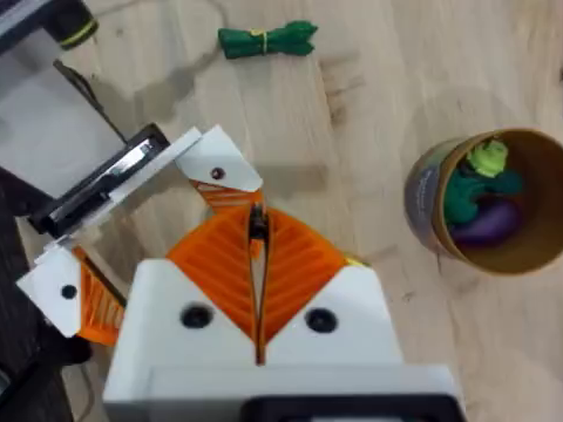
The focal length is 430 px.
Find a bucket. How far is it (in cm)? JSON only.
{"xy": [549, 203], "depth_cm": 43.5}
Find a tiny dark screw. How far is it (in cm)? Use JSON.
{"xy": [69, 291], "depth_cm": 29.4}
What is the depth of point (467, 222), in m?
0.456
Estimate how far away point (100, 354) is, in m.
0.487
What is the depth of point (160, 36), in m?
0.456
